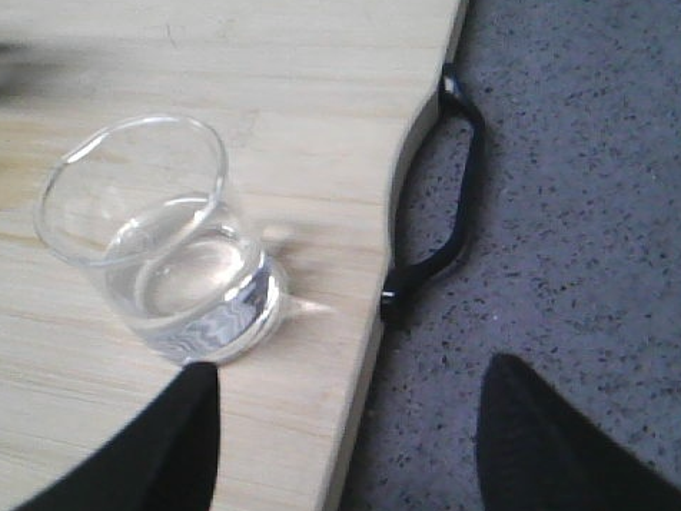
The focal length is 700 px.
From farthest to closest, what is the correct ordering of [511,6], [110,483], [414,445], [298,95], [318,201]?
[511,6], [298,95], [318,201], [414,445], [110,483]

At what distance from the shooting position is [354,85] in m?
0.27

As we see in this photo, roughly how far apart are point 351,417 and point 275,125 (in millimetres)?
118

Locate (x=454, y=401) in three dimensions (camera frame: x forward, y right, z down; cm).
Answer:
(20.6, 3.3, 4.2)

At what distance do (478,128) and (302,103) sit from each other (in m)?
0.07

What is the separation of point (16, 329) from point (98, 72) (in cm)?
12.7

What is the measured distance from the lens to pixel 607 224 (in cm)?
23.1

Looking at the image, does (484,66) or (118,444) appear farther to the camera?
(484,66)

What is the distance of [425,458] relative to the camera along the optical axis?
0.652ft

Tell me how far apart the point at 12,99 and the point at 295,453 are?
0.21 metres

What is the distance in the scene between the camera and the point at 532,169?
0.820 feet

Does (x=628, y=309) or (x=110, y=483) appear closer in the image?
(x=110, y=483)

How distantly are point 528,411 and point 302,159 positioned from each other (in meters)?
0.17

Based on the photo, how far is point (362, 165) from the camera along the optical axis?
0.793 feet

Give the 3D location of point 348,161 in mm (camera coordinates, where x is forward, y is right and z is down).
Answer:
(244, 3, -33)

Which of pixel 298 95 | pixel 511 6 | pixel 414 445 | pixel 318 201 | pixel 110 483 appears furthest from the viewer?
pixel 511 6

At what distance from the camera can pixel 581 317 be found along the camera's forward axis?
0.703ft

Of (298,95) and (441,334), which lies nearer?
(441,334)

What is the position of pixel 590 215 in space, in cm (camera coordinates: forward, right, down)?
(23.4, 8.4, -1.4)

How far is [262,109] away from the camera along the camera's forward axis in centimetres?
26.8

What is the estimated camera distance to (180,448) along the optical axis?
9.0 centimetres

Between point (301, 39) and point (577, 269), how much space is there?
0.15 meters

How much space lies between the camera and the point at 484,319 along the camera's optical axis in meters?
0.22
